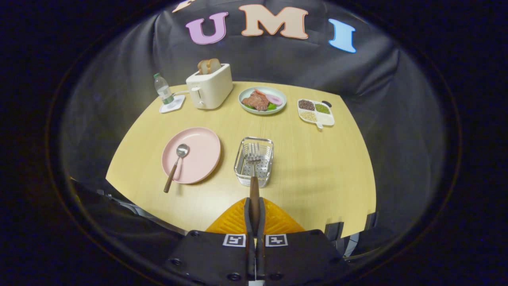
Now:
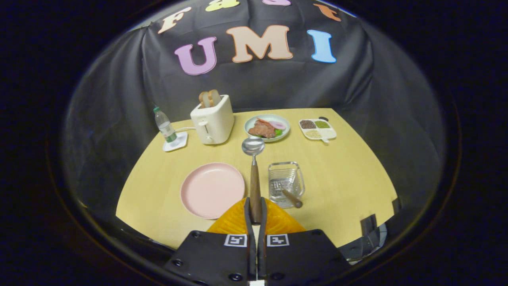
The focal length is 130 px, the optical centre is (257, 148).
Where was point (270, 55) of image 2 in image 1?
[282, 32]
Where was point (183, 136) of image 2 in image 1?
[180, 99]
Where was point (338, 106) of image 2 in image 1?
[348, 96]
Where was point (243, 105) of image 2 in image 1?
[245, 75]
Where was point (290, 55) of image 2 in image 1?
[305, 36]
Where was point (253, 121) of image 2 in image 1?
[250, 92]
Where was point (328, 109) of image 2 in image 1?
[335, 95]
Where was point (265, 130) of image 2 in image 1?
[257, 102]
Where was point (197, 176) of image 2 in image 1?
[180, 140]
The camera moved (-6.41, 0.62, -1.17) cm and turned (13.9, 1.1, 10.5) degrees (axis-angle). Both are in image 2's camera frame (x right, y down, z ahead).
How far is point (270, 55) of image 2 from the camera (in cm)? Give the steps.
Match in image 1: (282, 32)
Lens distortion: too large to triangulate
Depth by eye ≈ 55.6 cm
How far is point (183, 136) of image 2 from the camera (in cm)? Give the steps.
Match in image 1: (180, 99)
Lens distortion: too large to triangulate
Depth by eye ≈ 59.5 cm
